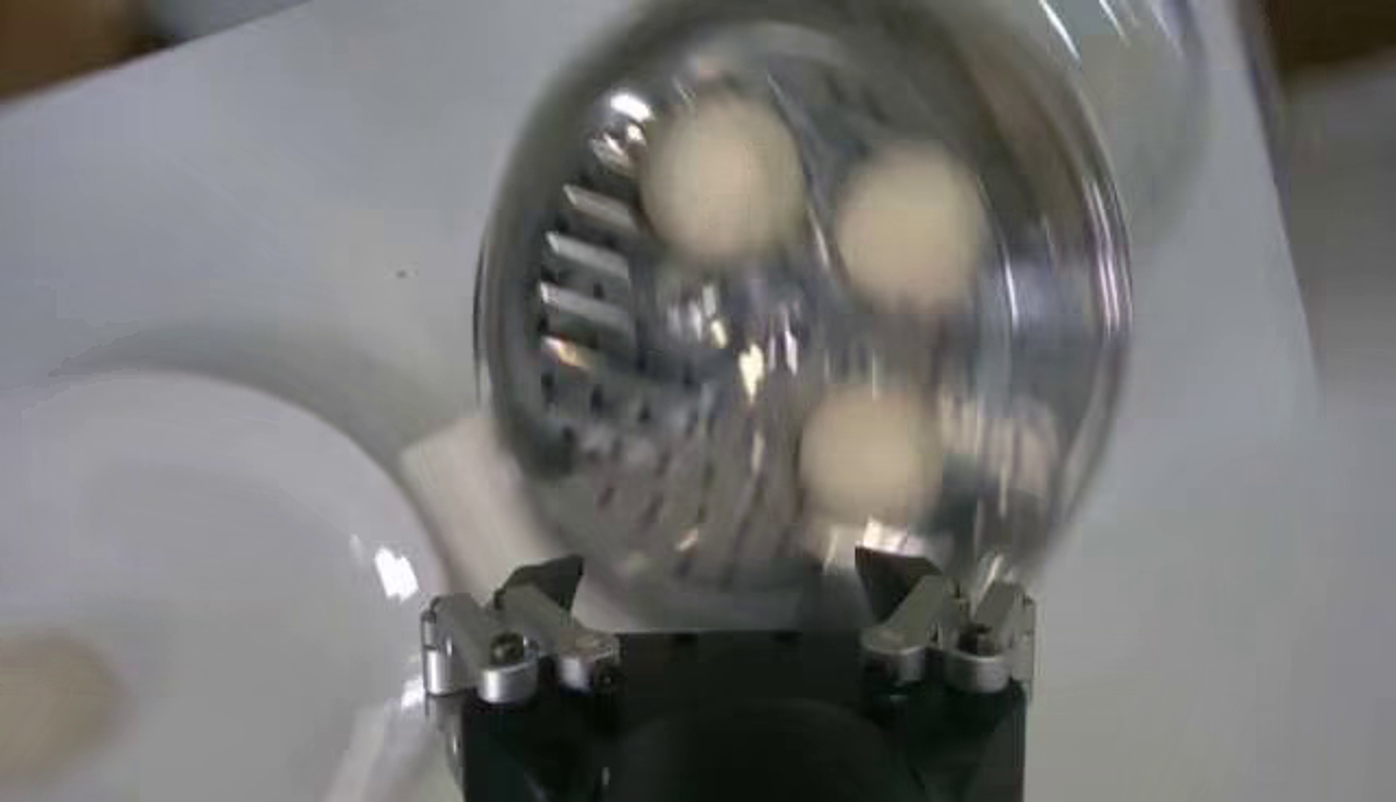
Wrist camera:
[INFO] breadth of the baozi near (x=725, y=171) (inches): 3
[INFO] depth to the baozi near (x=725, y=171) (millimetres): 315
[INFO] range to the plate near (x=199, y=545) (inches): 17
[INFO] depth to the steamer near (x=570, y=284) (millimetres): 332
